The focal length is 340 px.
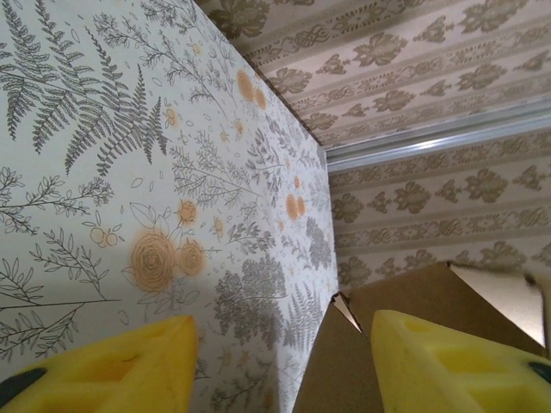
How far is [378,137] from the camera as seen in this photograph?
0.706 m

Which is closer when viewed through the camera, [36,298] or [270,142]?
[36,298]

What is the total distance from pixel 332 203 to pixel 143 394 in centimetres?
71.8

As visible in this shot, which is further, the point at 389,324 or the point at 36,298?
the point at 36,298

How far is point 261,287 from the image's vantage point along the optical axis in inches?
14.81

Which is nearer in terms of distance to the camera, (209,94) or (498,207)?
(209,94)

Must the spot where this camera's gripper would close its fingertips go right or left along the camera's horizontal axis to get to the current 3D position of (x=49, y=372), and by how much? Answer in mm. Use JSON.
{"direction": "left", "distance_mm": 46}

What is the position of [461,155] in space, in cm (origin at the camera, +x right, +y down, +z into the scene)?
(36.4, -10.3, 66.4)

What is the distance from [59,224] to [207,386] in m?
0.173

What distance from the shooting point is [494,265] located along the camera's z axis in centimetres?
59.6

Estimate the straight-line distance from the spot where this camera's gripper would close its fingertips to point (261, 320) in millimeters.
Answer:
286

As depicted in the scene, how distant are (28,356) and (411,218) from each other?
2.135 feet

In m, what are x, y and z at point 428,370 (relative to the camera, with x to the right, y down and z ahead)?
(0.028, 0.030, 0.062)

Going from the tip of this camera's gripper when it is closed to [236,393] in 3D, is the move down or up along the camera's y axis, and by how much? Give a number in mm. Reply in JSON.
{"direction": "down", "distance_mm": 135}

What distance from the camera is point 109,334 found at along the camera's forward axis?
200mm

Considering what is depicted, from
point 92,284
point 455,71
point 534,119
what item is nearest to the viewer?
point 92,284

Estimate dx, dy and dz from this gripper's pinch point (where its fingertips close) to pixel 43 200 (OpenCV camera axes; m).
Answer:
(-0.127, -0.038, 0.083)

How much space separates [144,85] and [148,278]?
147mm

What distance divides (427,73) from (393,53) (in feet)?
0.270

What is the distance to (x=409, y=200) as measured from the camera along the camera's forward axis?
2.259 feet

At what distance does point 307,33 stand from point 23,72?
1.082 feet

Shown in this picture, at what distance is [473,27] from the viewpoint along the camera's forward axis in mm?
423

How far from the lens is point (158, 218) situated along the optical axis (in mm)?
251

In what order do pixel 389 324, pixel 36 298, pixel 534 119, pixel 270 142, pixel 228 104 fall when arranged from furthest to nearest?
1. pixel 534 119
2. pixel 270 142
3. pixel 228 104
4. pixel 36 298
5. pixel 389 324

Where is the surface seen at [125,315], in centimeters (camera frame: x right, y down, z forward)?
(-9.7, 6.9, 21.2)

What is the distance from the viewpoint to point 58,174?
0.613 ft

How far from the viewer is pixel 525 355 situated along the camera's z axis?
0.066 m
